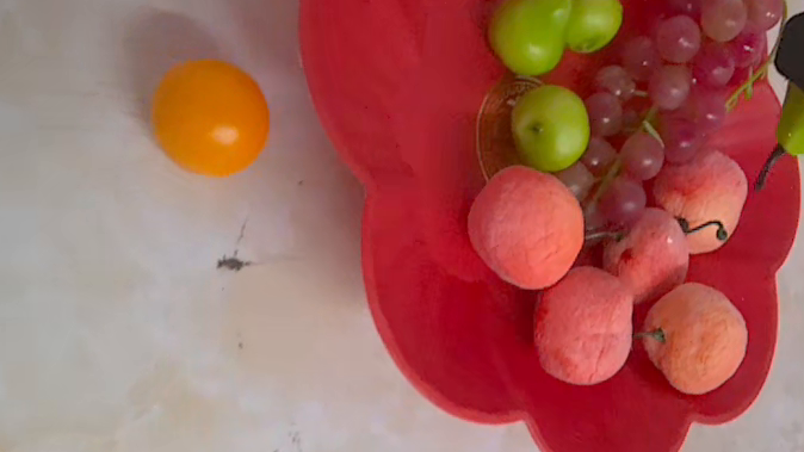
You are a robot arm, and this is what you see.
> For someone looking through this camera's viewfinder, is the orange ball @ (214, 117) on their left or right? Return JSON.
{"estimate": "left"}
> After a horizontal flip of this frame, like a selfie preview, where would the orange ball appear: right or left? Return JSON.
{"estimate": "right"}
